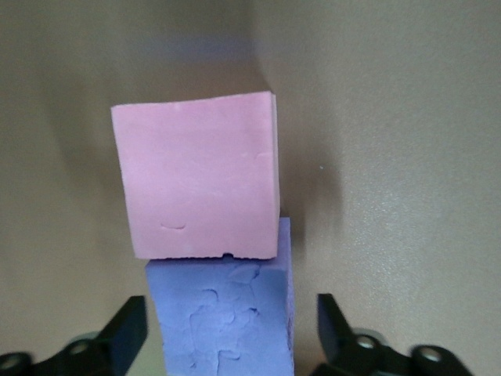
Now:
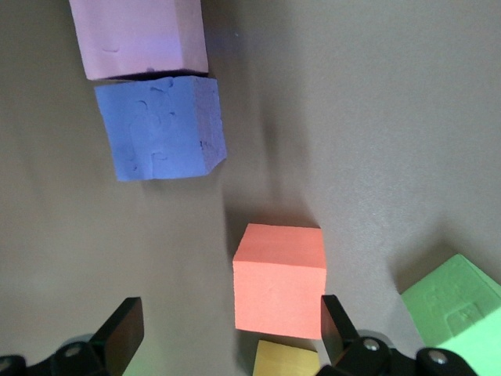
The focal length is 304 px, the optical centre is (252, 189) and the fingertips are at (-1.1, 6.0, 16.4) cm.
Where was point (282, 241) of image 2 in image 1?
out of view
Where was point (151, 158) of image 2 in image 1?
[217, 356]
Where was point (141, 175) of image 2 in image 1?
[201, 373]
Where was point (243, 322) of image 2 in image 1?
out of view
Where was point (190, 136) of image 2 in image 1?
[276, 338]
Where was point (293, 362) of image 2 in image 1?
out of view
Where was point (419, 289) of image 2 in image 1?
out of view
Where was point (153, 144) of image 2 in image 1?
[221, 341]
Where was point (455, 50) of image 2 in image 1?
out of view
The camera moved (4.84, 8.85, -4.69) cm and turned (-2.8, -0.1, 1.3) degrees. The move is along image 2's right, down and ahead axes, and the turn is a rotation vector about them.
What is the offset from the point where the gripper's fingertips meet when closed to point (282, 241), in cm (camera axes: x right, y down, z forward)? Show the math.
Same point in image 1: out of view, so can't triangulate
Depth ≈ 22.8 cm
Right of the camera = (x − centre x) × depth ÷ focal length = (282 − 252) × 22.8 ÷ 304 = 2.2 cm
Down from the camera = (y − centre y) × depth ÷ focal length = (241 − 189) × 22.8 ÷ 304 = 3.9 cm
From the fingertips = (right, down, depth) − fingertips = (2.2, 3.9, 22.8) − (-1.1, 6.0, 16.4) = (3.3, -2.1, 6.4) cm
Between the fingers? no
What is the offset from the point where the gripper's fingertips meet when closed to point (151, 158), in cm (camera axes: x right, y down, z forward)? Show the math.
Same point in image 1: (217, 356)
Lens distortion: small
Corrected for the turn = (217, 356) rotated by (2.8, 0.1, -1.3) degrees = (222, 338)
Shift in y = 338 − 158 = 180 px
Pixels from centre = 338 − 189 = 149 px
Depth = (focal length × move down − pixels from centre × move ahead) ÷ shift = (304 × 8.85 − 149 × (-4.69)) ÷ 180 = (2690.4 − (-698.81)) ÷ 180 = 3389.21 ÷ 180 = 18.8 cm
Right of the camera = (x − centre x) × depth ÷ focal length = (151 − 252) × 18.8 ÷ 304 = -6.2 cm
Down from the camera = (y − centre y) × depth ÷ focal length = (158 − 189) × 18.8 ÷ 304 = -1.9 cm
From the fingertips = (right, down, depth) − fingertips = (-6.2, -1.9, 18.8) − (-1.1, 6.0, 16.4) = (-5.1, -7.9, 2.4) cm
Between the fingers? no
